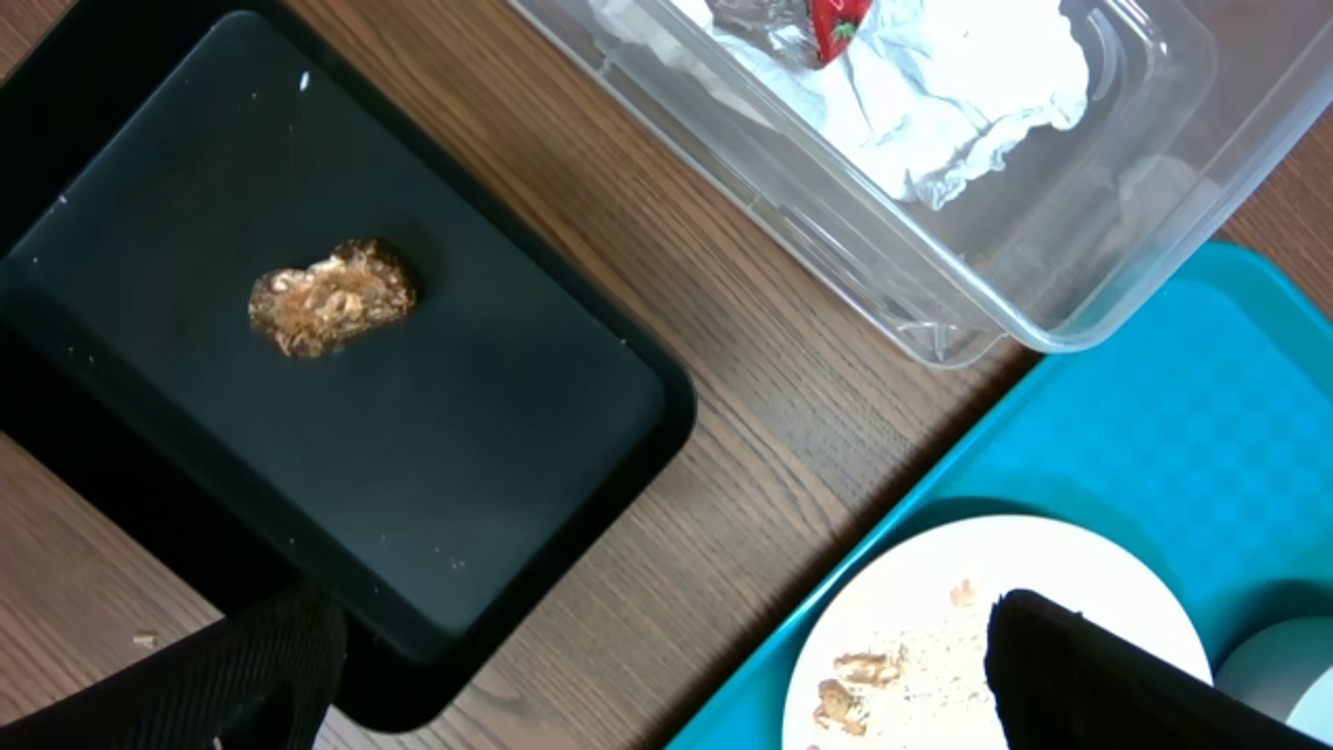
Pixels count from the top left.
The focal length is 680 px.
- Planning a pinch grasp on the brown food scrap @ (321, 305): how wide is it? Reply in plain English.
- roughly 3.2 cm
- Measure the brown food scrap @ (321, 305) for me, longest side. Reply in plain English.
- Roughly 6.5 cm.
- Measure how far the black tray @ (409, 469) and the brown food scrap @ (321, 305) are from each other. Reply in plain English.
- Looks like 7.8 cm.
